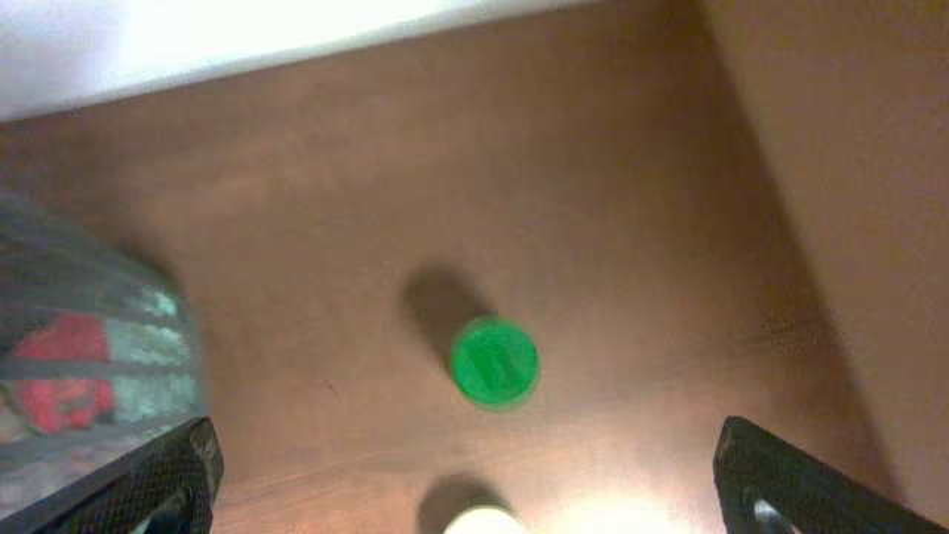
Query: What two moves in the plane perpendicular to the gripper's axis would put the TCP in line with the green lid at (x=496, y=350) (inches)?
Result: Right 0.7 inches / down 5.4 inches.
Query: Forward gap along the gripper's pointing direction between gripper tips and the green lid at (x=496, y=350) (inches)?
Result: 9.1 inches.
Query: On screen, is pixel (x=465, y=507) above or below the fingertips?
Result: Below.
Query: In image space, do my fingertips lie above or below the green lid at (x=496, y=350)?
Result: Below.
